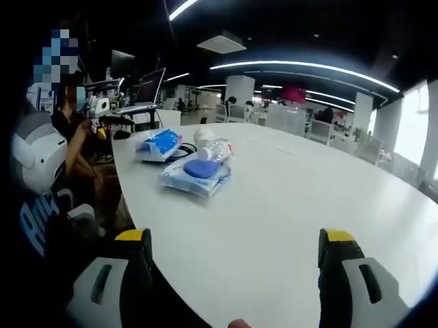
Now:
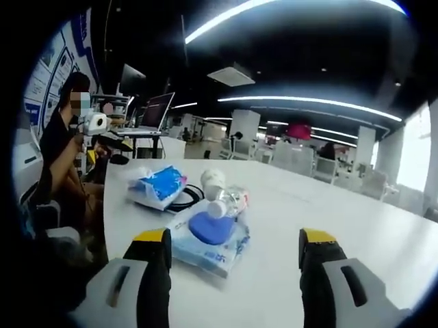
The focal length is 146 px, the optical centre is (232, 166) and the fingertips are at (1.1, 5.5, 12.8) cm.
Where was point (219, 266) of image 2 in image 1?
[202, 188]
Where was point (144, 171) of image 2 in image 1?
[147, 134]
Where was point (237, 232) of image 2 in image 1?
[221, 171]
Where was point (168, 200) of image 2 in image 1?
[167, 154]
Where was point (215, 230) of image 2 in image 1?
[203, 169]
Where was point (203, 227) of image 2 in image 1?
[194, 167]
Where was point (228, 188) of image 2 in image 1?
[215, 140]
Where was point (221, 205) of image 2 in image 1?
[208, 150]
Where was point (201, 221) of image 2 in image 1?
[193, 164]
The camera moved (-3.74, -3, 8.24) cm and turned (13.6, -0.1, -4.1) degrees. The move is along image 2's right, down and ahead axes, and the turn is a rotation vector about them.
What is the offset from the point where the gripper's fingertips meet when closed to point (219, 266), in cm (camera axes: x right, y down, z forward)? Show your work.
In image 1: (202, 188)
Lens distortion: too large to triangulate
Depth by eye ~ 13.9 cm
Right of the camera ~ -1.6 cm
Down from the camera ~ 11.6 cm
From the fingertips = (right, down, depth) - fingertips = (-1.6, 11.6, 13.9) - (1.1, 5.5, 12.8) = (-2.7, 6.1, 1.1) cm
If I closed now, would that point be between the fingertips? no
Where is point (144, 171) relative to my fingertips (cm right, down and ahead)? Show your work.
In image 1: (147, 134)
Lens distortion: too large to triangulate
Depth by eye ~ 24.5 cm
Right of the camera ~ -17.3 cm
Down from the camera ~ 1.0 cm
From the fingertips = (right, down, depth) - fingertips = (-17.3, 1.0, 24.5) - (1.1, 5.5, 12.8) = (-18.4, -4.5, 11.7) cm
If I closed now, would that point be between the fingertips? no
